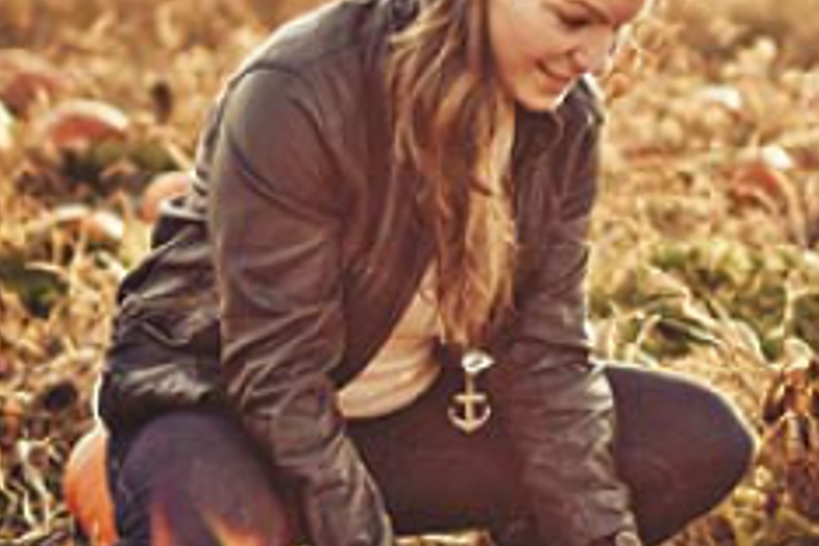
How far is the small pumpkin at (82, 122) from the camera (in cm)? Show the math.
Endpoints: (34, 126), (131, 123)
Actual size ≈ 36.2 cm
Size in pixels = √((131 − 34)² + (126 − 123)²) = 97 px
Focal length ≈ 1460 px
Distance from the camera = focal length × actual size ÷ size in pixels = 1460 × 36.2 ÷ 97 = 544.9 cm
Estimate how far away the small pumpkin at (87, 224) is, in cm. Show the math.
Endpoints: (38, 220), (126, 233)
Actual size ≈ 25.7 cm
Size in pixels = √((126 − 38)² + (233 − 220)²) = 89 px
Distance from the camera = focal length × actual size ÷ size in pixels = 1460 × 25.7 ÷ 89 = 421.6 cm
